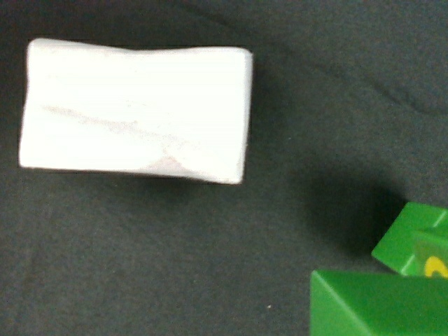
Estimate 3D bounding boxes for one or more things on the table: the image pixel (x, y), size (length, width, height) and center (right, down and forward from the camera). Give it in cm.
white rectangular block: [184, 113]; [9.6, 5.6, 3.1]; [-3.8, -2.5, 19.1] cm

